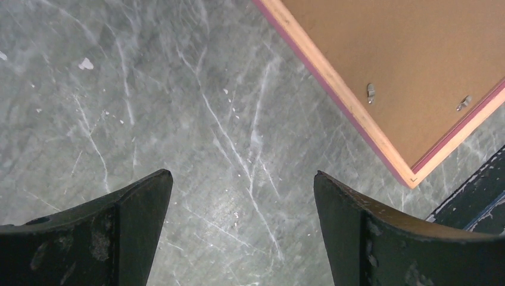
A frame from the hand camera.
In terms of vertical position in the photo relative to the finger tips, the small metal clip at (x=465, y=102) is further up.
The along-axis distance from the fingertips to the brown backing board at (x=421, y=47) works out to 200 mm.
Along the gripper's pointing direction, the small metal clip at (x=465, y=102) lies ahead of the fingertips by 165 mm.
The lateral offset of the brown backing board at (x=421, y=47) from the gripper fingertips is 205 mm to the right.
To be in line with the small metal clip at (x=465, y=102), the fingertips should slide 273 mm to the right.
